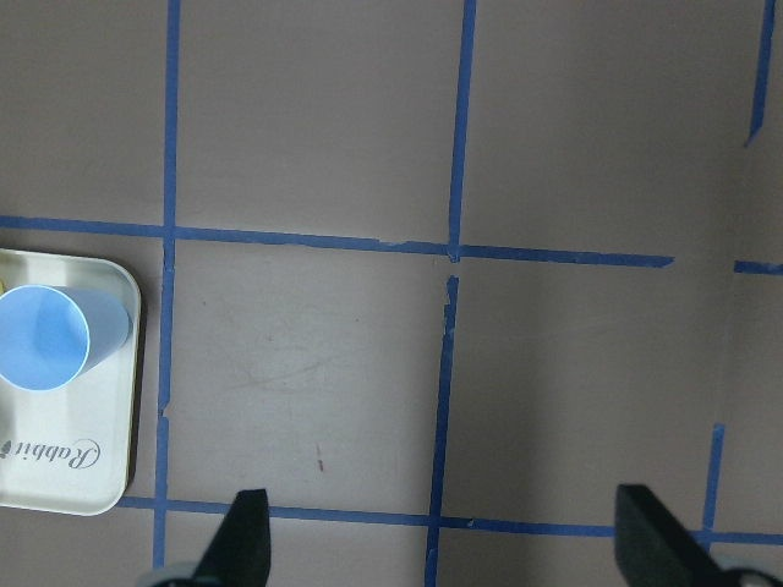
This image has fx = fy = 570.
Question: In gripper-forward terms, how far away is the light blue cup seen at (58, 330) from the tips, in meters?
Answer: To be level with the light blue cup seen at (58, 330), the gripper must still advance 0.307 m.

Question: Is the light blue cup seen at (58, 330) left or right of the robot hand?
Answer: Measured against the claw, the light blue cup seen at (58, 330) lies left.

